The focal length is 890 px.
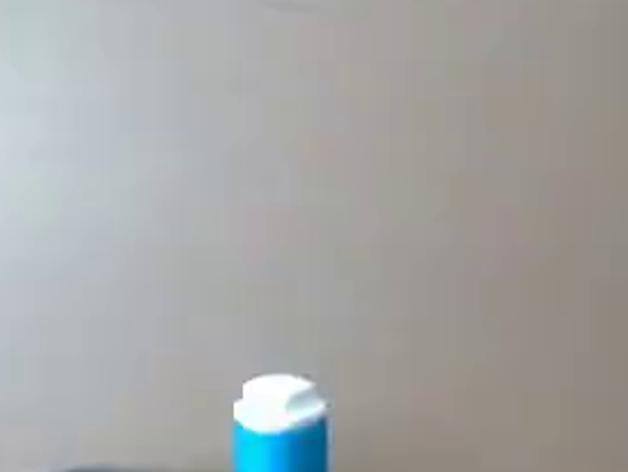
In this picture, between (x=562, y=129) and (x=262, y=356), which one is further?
(x=262, y=356)

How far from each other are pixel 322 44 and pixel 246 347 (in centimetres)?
8.8

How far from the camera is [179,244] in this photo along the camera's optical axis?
0.261m

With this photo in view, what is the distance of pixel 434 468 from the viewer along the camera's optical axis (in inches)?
9.54

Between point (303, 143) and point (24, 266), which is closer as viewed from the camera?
point (303, 143)

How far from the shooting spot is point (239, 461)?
13.4 cm

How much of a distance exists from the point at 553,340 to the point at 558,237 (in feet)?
0.089

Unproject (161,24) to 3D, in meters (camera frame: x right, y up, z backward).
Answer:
(-0.043, 0.060, -0.258)

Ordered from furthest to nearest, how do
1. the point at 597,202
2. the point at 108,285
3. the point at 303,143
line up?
1. the point at 108,285
2. the point at 303,143
3. the point at 597,202

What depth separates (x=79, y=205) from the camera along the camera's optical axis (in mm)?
270

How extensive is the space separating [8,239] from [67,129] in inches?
1.58

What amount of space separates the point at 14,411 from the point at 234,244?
94mm

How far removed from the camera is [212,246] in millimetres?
258

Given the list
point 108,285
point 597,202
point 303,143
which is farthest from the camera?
point 108,285

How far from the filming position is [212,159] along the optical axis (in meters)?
0.256

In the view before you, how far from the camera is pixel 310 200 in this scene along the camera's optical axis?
0.248 m

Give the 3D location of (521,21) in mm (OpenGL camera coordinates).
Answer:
(53, 55, -229)

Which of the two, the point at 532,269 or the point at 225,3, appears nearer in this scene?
the point at 532,269

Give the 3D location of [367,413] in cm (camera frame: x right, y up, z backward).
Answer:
(1.5, -5.0, -24.7)

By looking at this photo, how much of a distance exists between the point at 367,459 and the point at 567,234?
0.083 metres

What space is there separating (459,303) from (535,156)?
43mm

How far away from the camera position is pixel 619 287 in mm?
225

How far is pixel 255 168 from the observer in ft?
0.828
